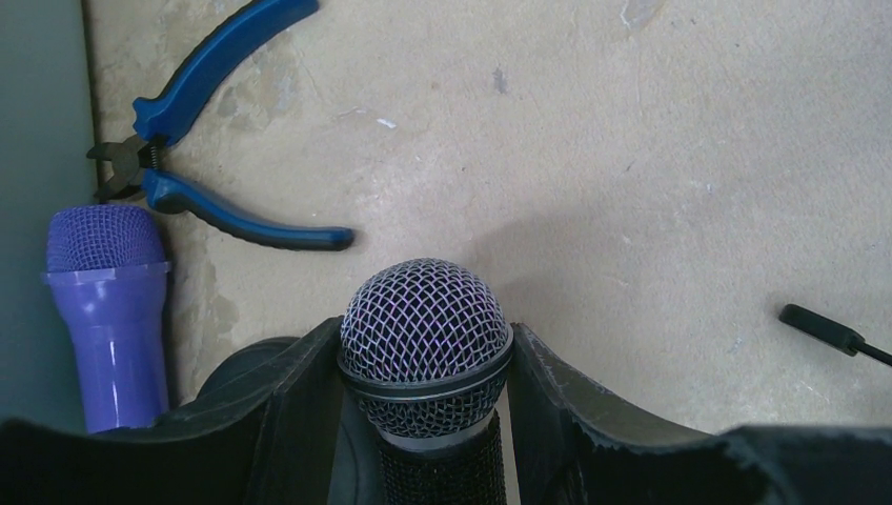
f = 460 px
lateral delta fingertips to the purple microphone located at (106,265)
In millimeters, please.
left: 147 millimeters

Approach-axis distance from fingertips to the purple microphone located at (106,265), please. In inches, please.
2.0 inches

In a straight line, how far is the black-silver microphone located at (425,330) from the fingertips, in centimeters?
3.1 centimeters

